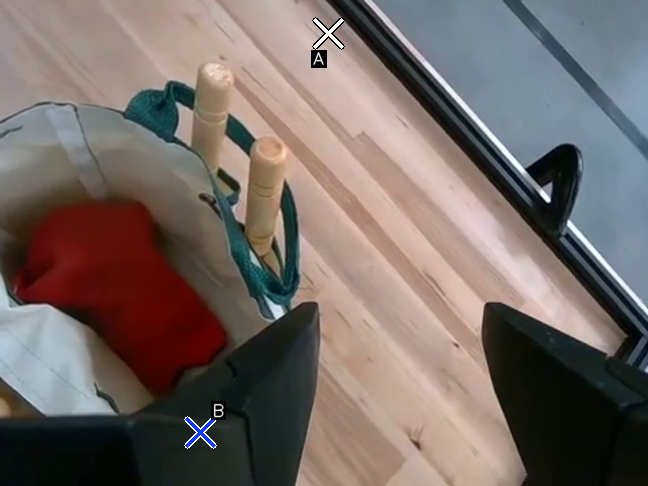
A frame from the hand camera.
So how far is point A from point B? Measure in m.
0.462
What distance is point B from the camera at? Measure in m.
0.046
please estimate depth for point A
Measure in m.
0.444
